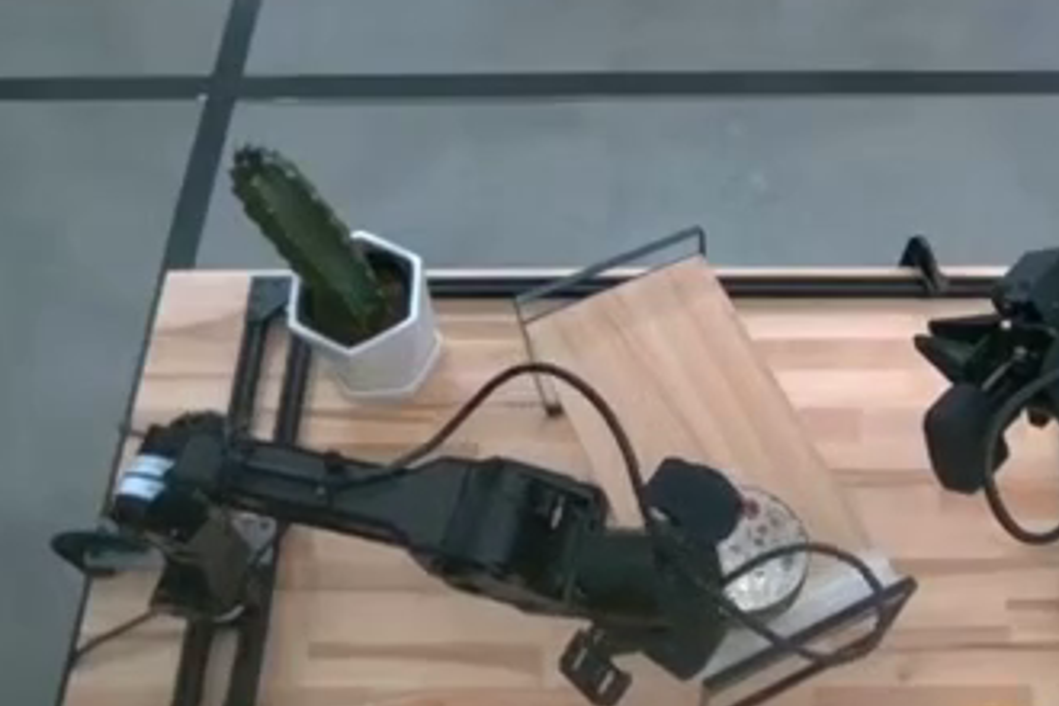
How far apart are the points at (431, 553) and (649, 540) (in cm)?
12.3
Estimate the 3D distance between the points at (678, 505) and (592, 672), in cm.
13.5
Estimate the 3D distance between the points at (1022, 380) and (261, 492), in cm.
46.6
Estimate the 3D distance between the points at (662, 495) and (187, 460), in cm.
30.8
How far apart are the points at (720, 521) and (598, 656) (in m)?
0.132
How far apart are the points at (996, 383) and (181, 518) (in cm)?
51.9
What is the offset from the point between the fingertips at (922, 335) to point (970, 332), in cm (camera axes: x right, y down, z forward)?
2.6, 0.0, -2.5
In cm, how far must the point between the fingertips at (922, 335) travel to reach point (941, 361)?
3.6
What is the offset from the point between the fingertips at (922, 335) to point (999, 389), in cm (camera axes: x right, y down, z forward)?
2.7, 4.1, -8.1
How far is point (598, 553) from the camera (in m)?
0.591
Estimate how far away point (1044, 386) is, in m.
0.618
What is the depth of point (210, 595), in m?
0.896
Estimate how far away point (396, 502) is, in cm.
59.6
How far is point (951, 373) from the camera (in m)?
0.685
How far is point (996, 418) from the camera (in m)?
0.617
